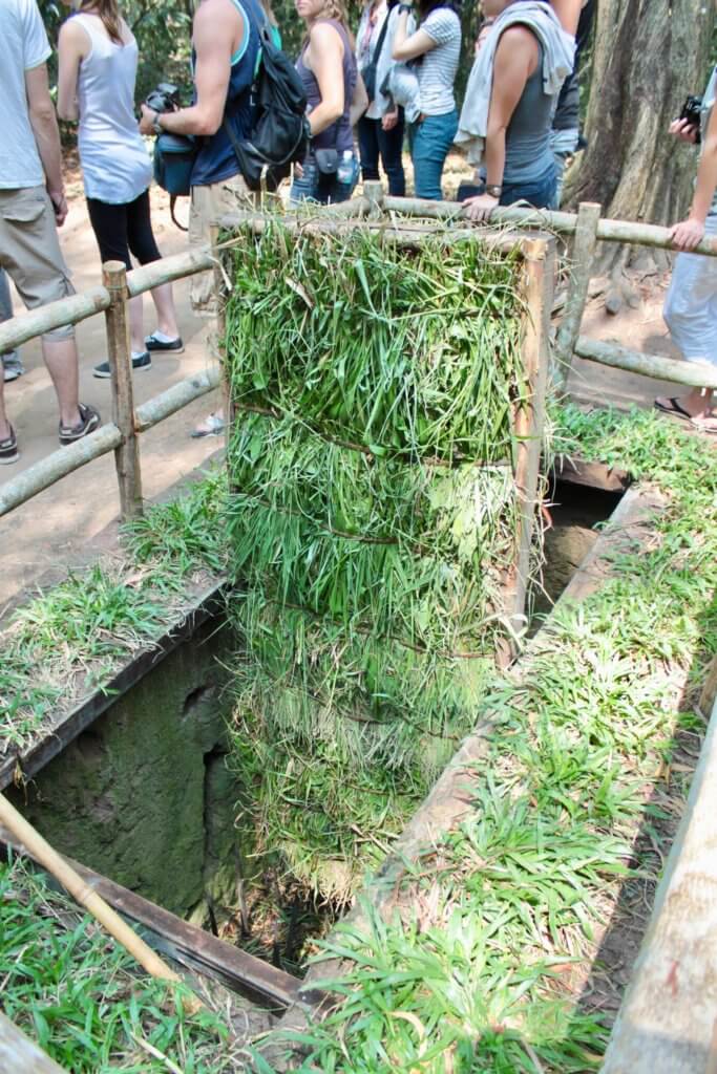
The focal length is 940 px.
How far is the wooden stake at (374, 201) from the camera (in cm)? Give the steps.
Opposite edges: (372, 181), (375, 218)
True span ≈ 17.1 cm
Apparent span = sqrt((375 - 372)^2 + (218 - 181)^2) = 37 px
Distance = focal length * true span / apparent span = 940 * 17.1 / 37 = 434.4 cm
